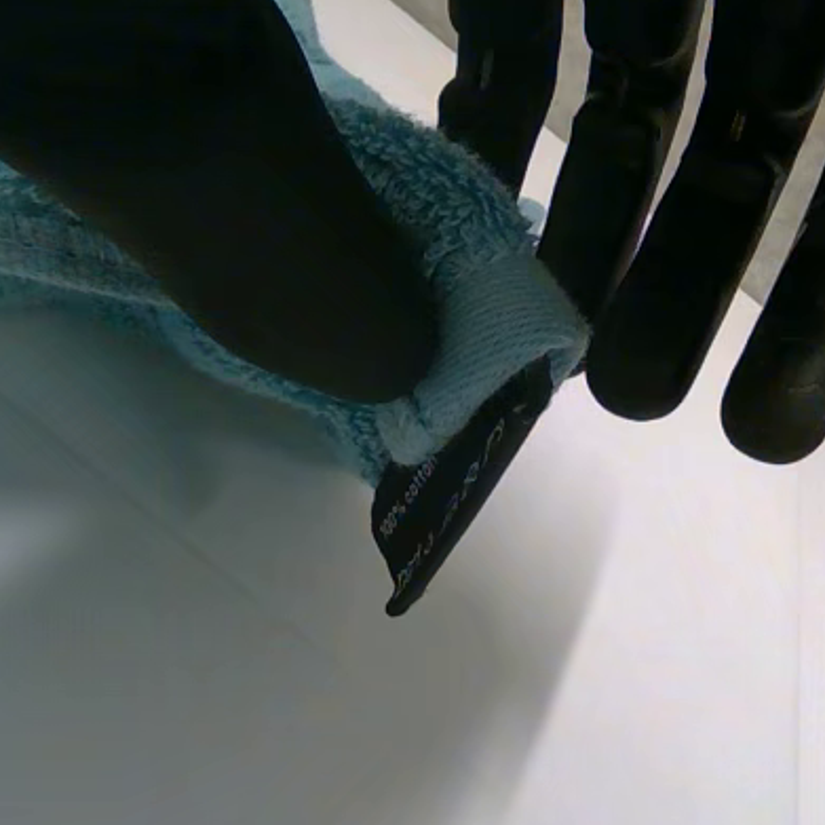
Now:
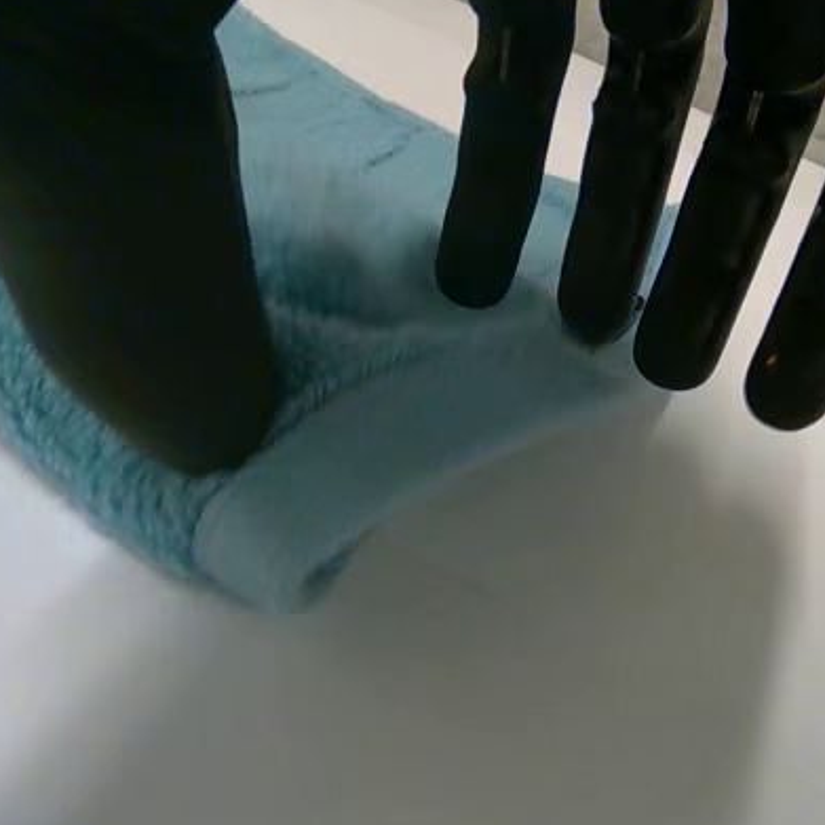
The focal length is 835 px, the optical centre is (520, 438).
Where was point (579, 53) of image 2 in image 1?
hidden
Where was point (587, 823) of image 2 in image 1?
out of view
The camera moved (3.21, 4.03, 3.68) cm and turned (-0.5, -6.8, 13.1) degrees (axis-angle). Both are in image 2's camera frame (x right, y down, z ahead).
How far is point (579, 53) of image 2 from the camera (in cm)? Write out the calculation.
Same point in image 1: hidden, so can't triangulate
Estimated depth ≈ 59.9 cm
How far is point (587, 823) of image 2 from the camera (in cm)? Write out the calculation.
Same point in image 1: out of view, so can't triangulate
Estimated depth ≈ 10.4 cm
